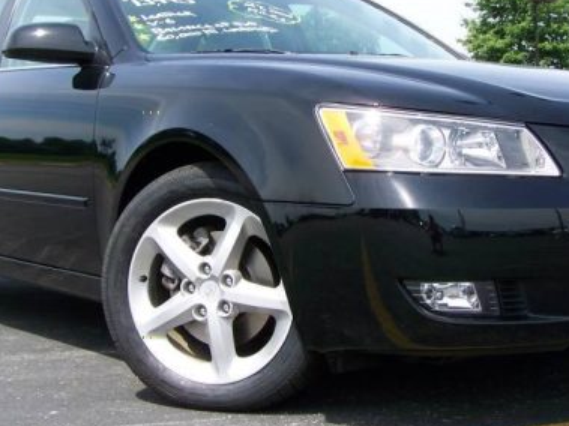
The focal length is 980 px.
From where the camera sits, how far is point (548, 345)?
2584mm

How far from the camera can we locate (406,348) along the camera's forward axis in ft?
8.39

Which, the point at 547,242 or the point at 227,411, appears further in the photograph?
the point at 227,411

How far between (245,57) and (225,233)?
2.07ft

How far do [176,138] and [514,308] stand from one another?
1.14 meters

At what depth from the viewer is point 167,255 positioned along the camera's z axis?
2993mm

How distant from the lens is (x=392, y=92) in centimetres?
264

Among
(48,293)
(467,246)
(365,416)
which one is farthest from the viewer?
(48,293)

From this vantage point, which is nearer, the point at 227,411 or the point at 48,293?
the point at 227,411

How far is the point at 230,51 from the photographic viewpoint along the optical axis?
11.1 ft

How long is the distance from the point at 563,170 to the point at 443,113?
0.35 meters

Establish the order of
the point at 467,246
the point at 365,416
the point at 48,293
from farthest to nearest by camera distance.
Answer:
the point at 48,293 → the point at 365,416 → the point at 467,246

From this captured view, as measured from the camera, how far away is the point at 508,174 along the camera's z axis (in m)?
2.51

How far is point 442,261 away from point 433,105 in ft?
1.43

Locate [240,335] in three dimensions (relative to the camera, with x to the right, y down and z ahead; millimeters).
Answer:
(-130, 366, 2965)

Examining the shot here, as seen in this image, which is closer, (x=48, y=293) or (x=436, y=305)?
(x=436, y=305)

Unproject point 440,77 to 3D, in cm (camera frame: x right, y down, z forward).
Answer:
(46, -40, 284)

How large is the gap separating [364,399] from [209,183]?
2.73 ft

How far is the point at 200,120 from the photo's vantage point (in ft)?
9.56

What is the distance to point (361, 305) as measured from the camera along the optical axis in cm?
254

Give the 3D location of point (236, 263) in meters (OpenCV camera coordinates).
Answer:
(-0.14, 0.15, 2.89)

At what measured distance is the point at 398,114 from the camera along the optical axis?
2.58m

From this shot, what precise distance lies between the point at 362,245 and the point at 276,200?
30 centimetres
